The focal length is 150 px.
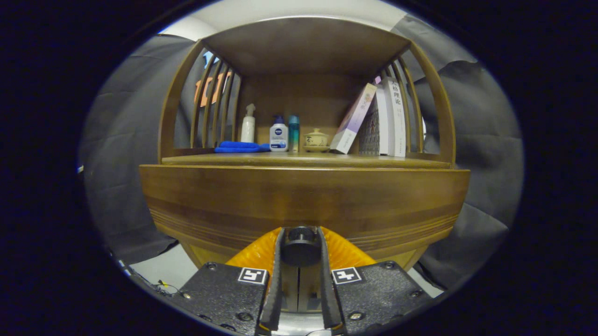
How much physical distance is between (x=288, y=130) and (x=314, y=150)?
4.92 inches

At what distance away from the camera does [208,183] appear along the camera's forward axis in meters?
0.167

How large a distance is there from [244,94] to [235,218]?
0.547 m

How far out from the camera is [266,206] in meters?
0.168

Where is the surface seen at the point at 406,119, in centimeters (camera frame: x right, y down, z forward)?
(27.4, -15.5, 30.7)

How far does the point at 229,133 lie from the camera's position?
469 millimetres

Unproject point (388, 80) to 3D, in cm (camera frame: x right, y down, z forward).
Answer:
(24.2, -29.3, 29.6)

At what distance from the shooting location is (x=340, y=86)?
48.1 cm

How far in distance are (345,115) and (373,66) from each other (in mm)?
255

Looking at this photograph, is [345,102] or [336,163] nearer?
[336,163]

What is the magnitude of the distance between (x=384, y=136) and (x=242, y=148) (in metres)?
0.387

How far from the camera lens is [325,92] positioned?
48.9cm

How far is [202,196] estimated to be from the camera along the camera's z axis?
0.556 feet

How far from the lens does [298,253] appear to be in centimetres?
10.9

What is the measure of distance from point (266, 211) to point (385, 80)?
18.60 inches

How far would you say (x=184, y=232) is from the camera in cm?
17.9

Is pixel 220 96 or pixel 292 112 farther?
pixel 292 112

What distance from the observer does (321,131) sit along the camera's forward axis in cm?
51.4

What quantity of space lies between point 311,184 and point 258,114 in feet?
1.528

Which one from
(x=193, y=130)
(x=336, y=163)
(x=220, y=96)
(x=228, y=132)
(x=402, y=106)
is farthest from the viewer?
(x=228, y=132)

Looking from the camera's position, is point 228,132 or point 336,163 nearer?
point 336,163

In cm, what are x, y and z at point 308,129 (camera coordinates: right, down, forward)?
(1.7, -16.8, 51.5)

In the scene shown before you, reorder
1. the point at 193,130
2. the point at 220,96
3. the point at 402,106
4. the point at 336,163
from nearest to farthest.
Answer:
1. the point at 336,163
2. the point at 193,130
3. the point at 402,106
4. the point at 220,96
